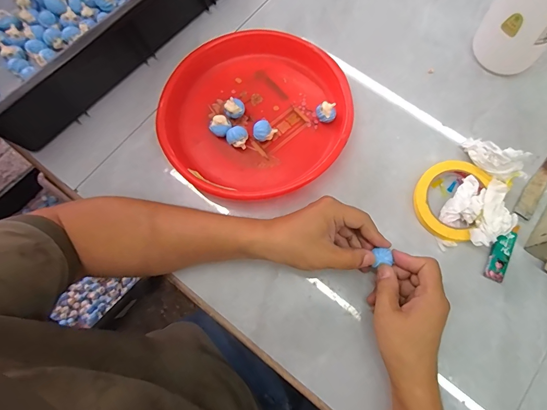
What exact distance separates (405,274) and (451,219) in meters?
0.105

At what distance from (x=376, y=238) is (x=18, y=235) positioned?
34.8cm

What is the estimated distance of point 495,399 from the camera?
1.133 feet

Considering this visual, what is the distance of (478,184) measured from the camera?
0.392 m

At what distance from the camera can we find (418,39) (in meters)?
0.494

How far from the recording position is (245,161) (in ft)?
1.537

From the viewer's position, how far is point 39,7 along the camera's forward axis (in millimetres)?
562

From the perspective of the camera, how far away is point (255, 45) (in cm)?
50.4

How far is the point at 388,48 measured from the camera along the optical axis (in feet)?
1.632

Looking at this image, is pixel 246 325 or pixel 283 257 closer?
pixel 283 257

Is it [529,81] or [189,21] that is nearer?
[529,81]

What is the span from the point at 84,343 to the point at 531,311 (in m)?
0.496

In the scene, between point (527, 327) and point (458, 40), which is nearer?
point (527, 327)

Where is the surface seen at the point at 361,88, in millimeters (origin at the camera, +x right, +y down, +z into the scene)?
(128, -168, 472)

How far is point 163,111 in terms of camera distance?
47.5 centimetres

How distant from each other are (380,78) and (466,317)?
355 millimetres

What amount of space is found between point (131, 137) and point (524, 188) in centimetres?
54.6

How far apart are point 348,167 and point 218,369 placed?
33.2cm

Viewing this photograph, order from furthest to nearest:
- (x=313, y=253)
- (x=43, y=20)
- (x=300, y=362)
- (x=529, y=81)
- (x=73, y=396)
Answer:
(x=43, y=20)
(x=529, y=81)
(x=300, y=362)
(x=313, y=253)
(x=73, y=396)

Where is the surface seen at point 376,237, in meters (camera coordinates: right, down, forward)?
(0.115, 0.036, 0.358)

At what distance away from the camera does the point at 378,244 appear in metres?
0.360

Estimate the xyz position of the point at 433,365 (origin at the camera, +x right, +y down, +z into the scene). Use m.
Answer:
(0.160, 0.161, 0.314)

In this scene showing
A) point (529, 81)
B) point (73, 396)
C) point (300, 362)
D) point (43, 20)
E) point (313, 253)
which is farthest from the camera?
point (43, 20)
